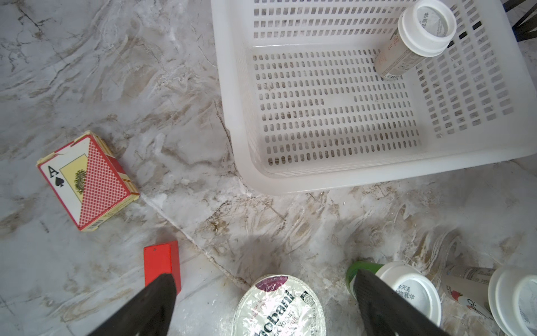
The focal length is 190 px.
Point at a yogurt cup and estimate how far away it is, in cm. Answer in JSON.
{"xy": [278, 309], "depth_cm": 18.7}
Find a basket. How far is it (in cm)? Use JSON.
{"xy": [325, 126], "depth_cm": 28.1}
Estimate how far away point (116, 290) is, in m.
0.219
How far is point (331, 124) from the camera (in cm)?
28.7
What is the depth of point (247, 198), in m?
0.256
